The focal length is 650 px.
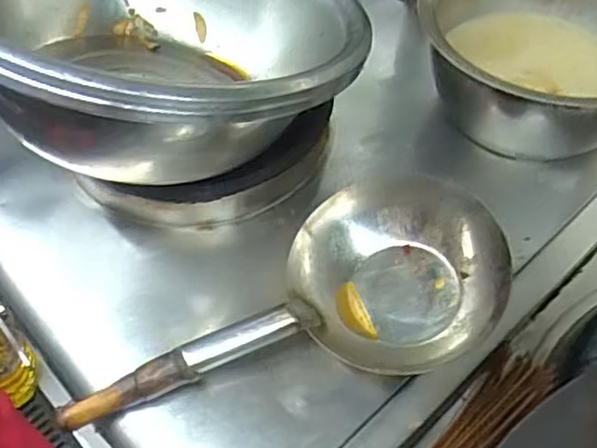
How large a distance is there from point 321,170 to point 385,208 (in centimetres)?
13.1

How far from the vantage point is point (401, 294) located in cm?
69.6

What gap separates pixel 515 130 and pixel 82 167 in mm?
497

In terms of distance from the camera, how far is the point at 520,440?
0.432 metres

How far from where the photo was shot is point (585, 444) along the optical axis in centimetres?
45.8

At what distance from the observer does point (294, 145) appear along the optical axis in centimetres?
73.2

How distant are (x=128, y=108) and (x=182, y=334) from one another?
10.84 inches

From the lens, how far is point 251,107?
53.2 centimetres

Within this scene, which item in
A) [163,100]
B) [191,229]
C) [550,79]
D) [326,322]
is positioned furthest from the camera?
[550,79]

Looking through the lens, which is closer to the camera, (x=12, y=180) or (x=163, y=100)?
(x=163, y=100)

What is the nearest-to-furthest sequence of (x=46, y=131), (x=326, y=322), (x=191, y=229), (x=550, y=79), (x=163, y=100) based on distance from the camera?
(x=163, y=100), (x=46, y=131), (x=326, y=322), (x=191, y=229), (x=550, y=79)

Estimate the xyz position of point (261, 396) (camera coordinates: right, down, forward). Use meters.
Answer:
(-0.038, 0.166, 0.633)

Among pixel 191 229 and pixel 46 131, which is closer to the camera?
pixel 46 131

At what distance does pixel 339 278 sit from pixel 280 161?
14.5 centimetres

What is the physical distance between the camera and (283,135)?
0.700 meters

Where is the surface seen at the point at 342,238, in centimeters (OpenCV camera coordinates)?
(4.3, 1.4, 69.7)

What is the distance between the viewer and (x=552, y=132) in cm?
78.4

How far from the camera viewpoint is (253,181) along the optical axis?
2.384 feet

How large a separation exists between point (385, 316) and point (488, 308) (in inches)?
4.10

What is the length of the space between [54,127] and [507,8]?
24.45 inches

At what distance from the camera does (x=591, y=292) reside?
788 mm

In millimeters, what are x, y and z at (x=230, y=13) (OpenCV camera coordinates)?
(-94, -290, 871)

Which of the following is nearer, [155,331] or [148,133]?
[148,133]
